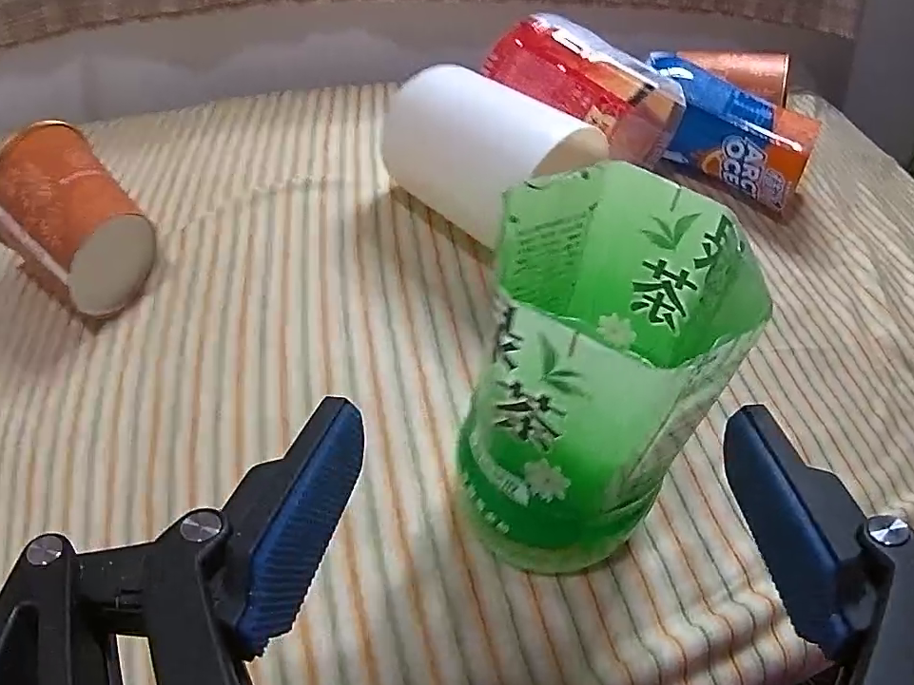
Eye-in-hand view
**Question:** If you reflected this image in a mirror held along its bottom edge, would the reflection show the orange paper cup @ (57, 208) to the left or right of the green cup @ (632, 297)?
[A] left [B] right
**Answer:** A

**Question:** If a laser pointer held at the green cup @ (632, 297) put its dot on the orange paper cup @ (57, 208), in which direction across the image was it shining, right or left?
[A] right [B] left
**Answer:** B

